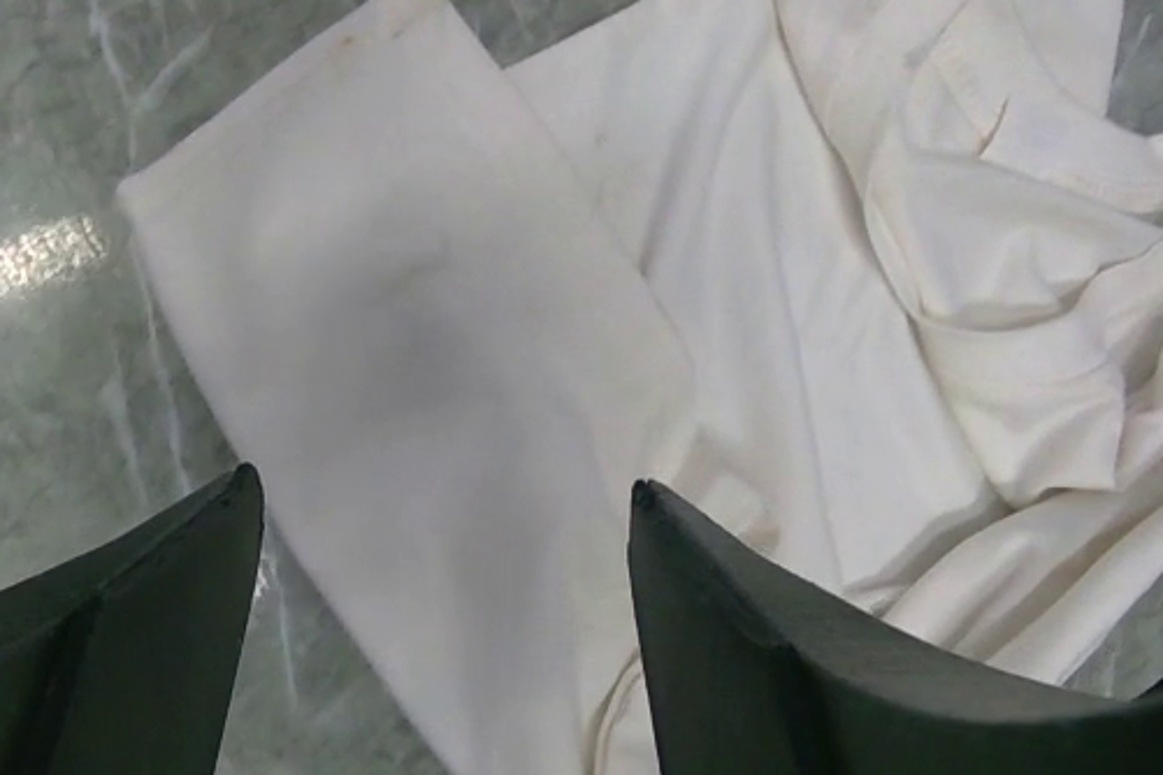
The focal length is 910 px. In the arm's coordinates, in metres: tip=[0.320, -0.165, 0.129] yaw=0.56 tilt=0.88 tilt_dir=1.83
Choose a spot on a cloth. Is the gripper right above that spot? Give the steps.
Cloth: pixel (804, 244)
Going straight down, the gripper lands at: (327, 430)
Gap right in the picture ≈ 0.158 m
Gap up in the picture ≈ 0.059 m
Picture right, in the arm's axes = (cos(yaw), sin(yaw)) = (cos(0.56), sin(0.56)) = (0.847, 0.531)
Picture up, in the arm's axes = (-sin(yaw), cos(yaw)) = (-0.531, 0.847)
Move = gap right * picture right + gap up * picture up = 0.158 * (0.847, 0.531) + 0.059 * (-0.531, 0.847) = (0.102, 0.134) m
Target = tip + move = (0.320, -0.165) + (0.102, 0.134) = (0.422, -0.031) m
Distance to move = sqrt(0.102^2 + 0.134^2) = 0.168 m
Lined up (within 0.02 m)? 0.168 >= 0.02, so no
